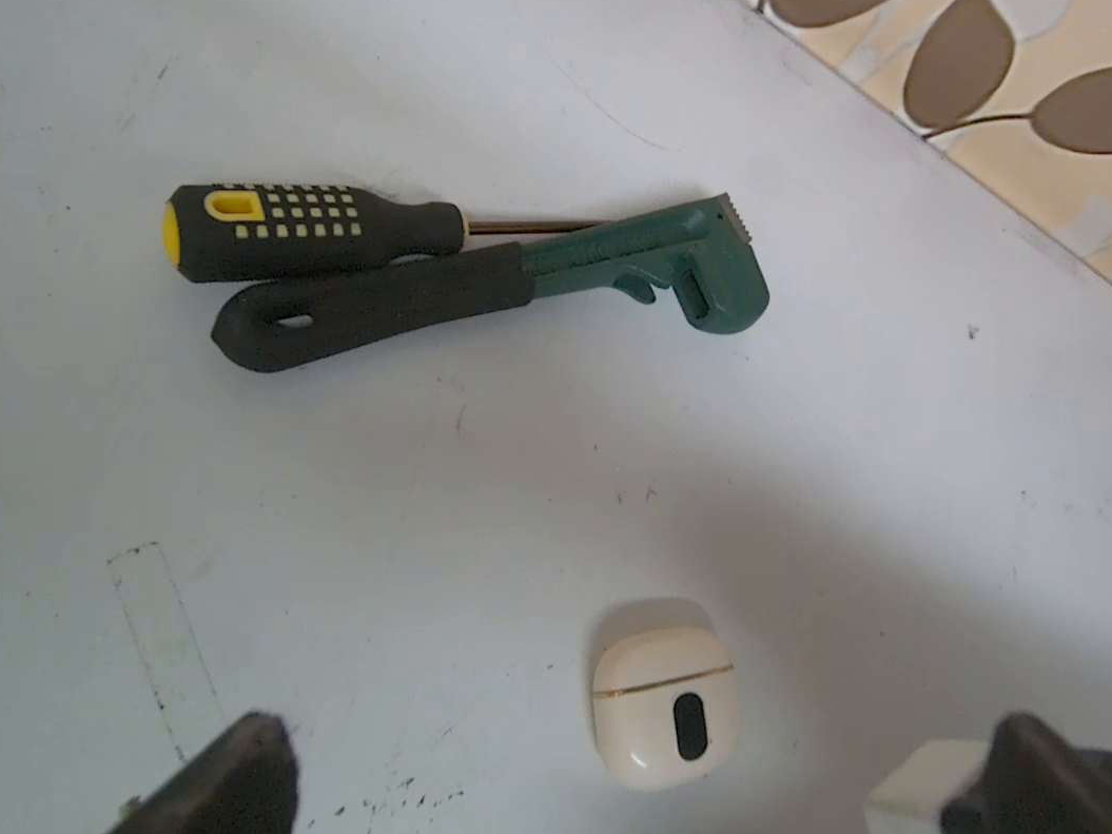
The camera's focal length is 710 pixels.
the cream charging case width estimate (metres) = 0.051
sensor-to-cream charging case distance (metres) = 0.231
